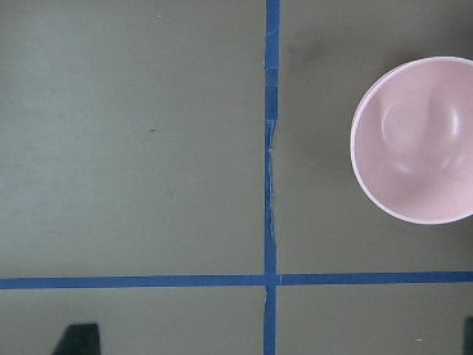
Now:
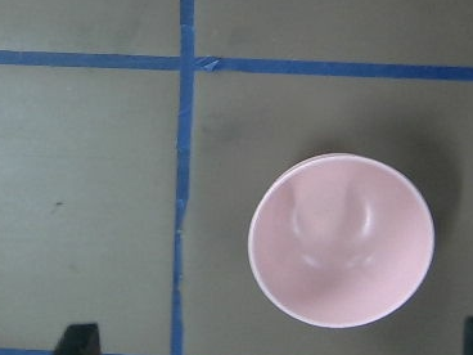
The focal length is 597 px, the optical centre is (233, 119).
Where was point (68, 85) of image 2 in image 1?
[159, 13]
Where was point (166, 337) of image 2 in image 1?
[260, 255]
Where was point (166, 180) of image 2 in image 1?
[256, 101]
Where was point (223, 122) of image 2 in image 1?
[309, 41]
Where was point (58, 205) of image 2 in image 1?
[152, 132]
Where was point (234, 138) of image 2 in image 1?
[320, 55]
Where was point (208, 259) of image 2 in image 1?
[298, 176]
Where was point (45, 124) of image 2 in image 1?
[138, 53]
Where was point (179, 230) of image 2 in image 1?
[269, 150]
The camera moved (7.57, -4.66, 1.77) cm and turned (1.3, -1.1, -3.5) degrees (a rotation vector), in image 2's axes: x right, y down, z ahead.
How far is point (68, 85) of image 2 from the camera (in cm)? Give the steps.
In image 1: (159, 13)
Lens distortion: small
With the camera's turn undone = (159, 13) rotated by (-1.3, 1.1, 3.5) degrees = (177, 23)
Disparity in x = 177 - 68 = 109 px
Pixels from centre = 177 - 233 = -56 px
Depth = (focal length * move right - pixels from centre * move ahead) / disparity = (597 * 7.57 - (-56) * 1.77) / 109 = (4519.29 - (-99.12)) / 109 = 4618.41 / 109 = 42.4 cm
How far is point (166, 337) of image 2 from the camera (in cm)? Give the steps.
In image 1: (260, 255)
Lens distortion: small
With the camera's turn undone = (260, 255) rotated by (-1.3, 1.1, 3.5) degrees = (263, 271)
Disparity in x = 263 - 166 = 97 px
Pixels from centre = 263 - 233 = 30 px
Depth = (focal length * move right - pixels from centre * move ahead) / disparity = (597 * 7.57 - 30 * 1.77) / 97 = (4519.29 - 53.1) / 97 = 4466.19 / 97 = 46.0 cm
